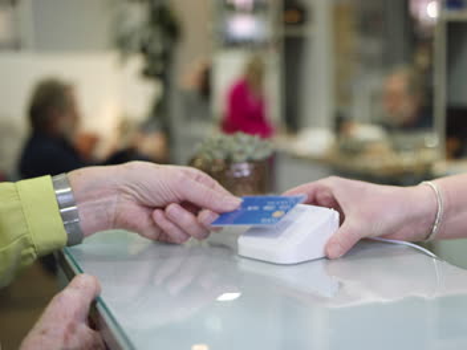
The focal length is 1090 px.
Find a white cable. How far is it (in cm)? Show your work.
Location: (407, 244)
Endpoints: (372, 237), (438, 257)
Size in pixels = sqrt((438 - 372)**2 + (257 - 237)**2) = 69 px
Real size ~ 5.8 cm
Depth = focal length * real size / size in pixels = 1090 * 5.8 / 69 = 91.6 cm
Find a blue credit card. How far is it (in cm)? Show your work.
Location: (259, 211)
Endpoints: (211, 224), (305, 198)
Size in pixels = sqrt((305 - 211)**2 + (224 - 198)**2) = 98 px
Real size ~ 8.2 cm
Depth = focal length * real size / size in pixels = 1090 * 8.2 / 98 = 91.2 cm
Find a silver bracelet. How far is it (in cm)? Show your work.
Location: (68, 208)
Endpoints: (59, 174), (76, 243)
Size in pixels = sqrt((76 - 59)**2 + (243 - 174)**2) = 71 px
Real size ~ 6.2 cm
Depth = focal length * real size / size in pixels = 1090 * 6.2 / 71 = 95.2 cm
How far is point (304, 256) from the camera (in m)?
0.882
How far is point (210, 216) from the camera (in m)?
0.944
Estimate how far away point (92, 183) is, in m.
0.967
